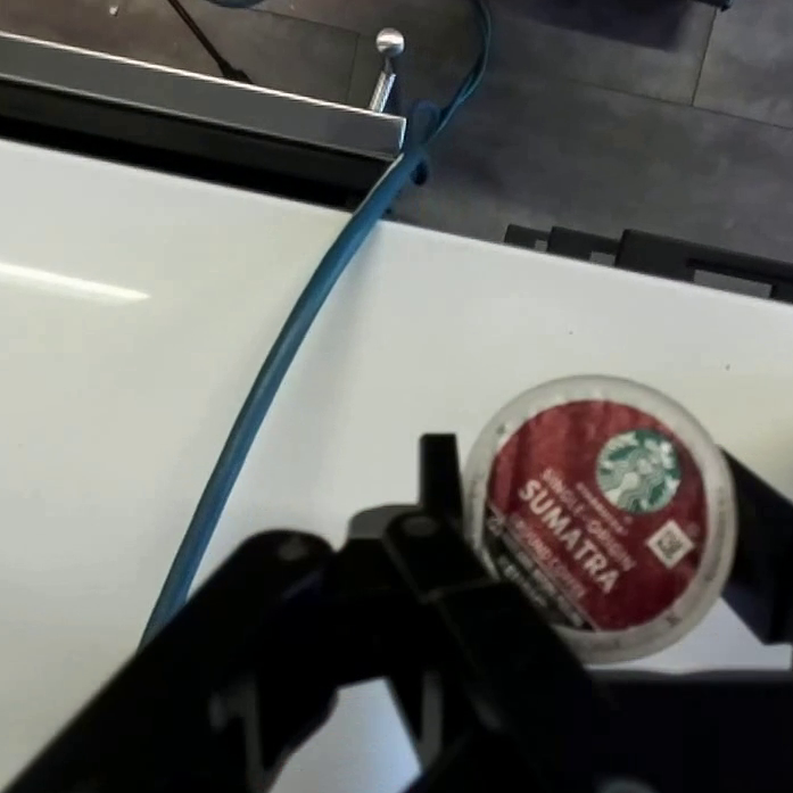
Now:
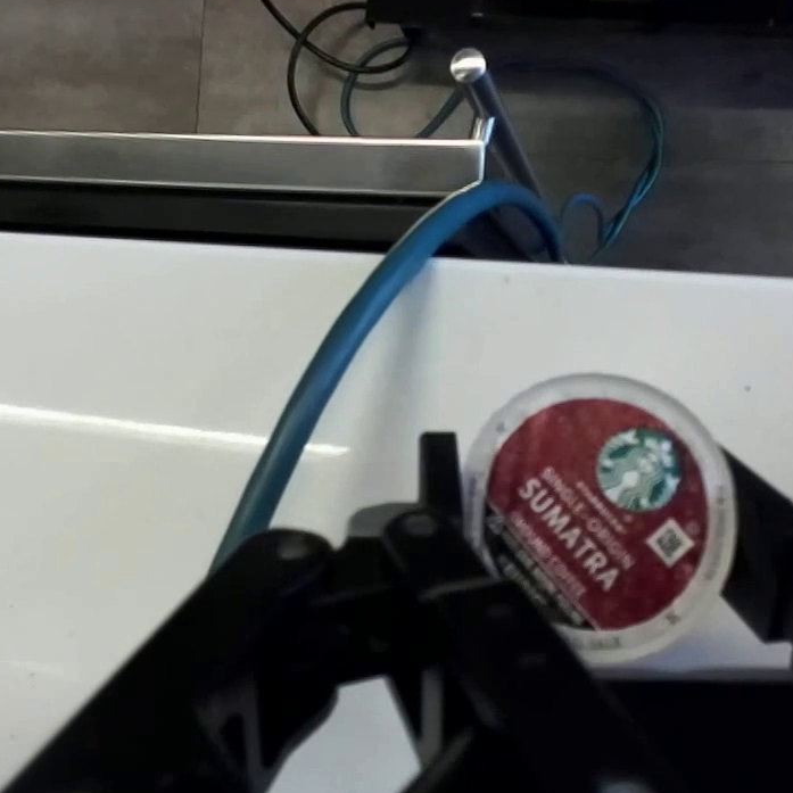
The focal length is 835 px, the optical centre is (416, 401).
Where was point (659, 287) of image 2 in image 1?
[527, 264]
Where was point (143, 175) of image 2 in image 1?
[111, 92]
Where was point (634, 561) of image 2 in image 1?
moved
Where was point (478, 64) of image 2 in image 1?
[397, 41]
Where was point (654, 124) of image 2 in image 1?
[484, 27]
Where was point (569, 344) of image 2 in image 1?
[466, 294]
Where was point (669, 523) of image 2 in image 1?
moved
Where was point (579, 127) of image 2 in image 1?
[416, 17]
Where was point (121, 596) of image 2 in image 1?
[116, 442]
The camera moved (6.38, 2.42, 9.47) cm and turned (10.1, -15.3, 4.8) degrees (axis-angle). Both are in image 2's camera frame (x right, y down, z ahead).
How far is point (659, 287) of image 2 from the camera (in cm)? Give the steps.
In image 1: (527, 264)
Lens distortion: small
Corrected for the turn = (527, 264) rotated by (-10.1, 15.3, -4.8) degrees = (758, 390)
Parallax in y = 390 − 287 = 103 px
Pixels from centre = 390 − 401 = -11 px
Depth = (focal length × move down − pixels from centre × move ahead) ÷ parallax = (835 × 2.42 − (-11) × 9.47) ÷ 103 = (2020.7 − (-104.17)) ÷ 103 = 2124.87 ÷ 103 = 20.6 cm
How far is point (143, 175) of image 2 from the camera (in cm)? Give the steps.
In image 1: (111, 92)
Lens distortion: small
Corrected for the turn = (111, 92) rotated by (-10.1, 15.3, -4.8) degrees = (338, 279)
Parallax in x = 338 − 143 = 195 px
Pixels from centre = 338 − 416 = -78 px
Depth = (focal length × move right − pixels from centre × move ahead) ÷ parallax = (835 × 6.38 − (-78) × 9.47) ÷ 195 = (5327.3 − (-738.66)) ÷ 195 = 6065.96 ÷ 195 = 31.1 cm
